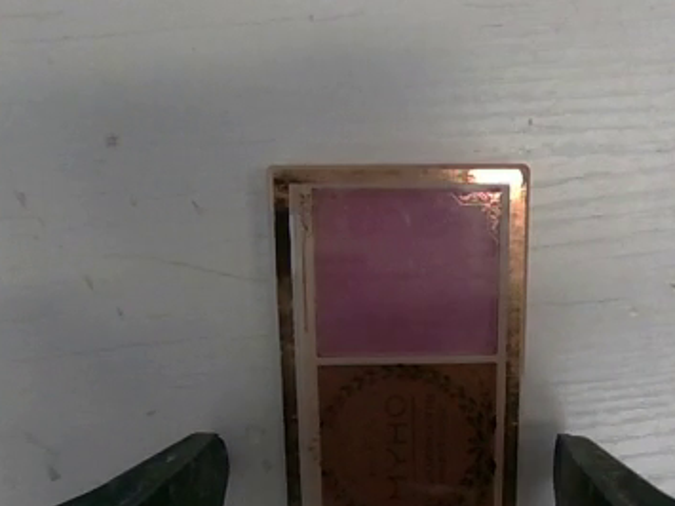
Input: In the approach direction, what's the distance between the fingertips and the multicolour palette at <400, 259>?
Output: Around 2.1cm to go.
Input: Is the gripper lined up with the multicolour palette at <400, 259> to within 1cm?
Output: No.
